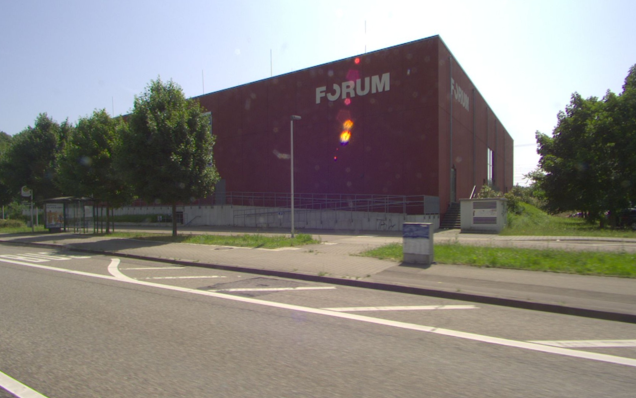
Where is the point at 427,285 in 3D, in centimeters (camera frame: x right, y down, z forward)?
(231, 176, 786)

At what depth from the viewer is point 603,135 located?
2119 cm

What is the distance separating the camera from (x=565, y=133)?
24037 mm

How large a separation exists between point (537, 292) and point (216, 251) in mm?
10872

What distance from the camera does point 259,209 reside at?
30639 mm

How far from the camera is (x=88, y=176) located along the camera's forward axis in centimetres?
2542

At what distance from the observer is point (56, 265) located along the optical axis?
38.8 ft

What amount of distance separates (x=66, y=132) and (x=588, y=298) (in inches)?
1356

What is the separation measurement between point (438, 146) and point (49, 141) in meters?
28.3

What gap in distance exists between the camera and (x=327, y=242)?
17.0 m

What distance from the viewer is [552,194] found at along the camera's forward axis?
81.1ft

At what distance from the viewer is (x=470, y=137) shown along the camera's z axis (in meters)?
33.0

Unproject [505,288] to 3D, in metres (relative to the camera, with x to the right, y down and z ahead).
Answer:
(3.74, 1.72, 7.45)

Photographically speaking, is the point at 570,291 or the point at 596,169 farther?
the point at 596,169

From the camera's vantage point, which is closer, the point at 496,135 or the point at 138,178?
the point at 138,178

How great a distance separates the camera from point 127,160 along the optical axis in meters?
19.8

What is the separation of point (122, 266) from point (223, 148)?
2475 centimetres

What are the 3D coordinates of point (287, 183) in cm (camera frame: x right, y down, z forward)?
(-252, -122, 3117)

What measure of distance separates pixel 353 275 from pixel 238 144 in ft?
89.3

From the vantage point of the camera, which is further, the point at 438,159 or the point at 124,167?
the point at 438,159

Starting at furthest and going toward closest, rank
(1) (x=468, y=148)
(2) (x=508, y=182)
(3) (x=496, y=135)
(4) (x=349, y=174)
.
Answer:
(2) (x=508, y=182), (3) (x=496, y=135), (1) (x=468, y=148), (4) (x=349, y=174)

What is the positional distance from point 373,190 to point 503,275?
1841cm

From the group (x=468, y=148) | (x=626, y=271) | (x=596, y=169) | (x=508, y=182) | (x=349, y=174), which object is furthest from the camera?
(x=508, y=182)
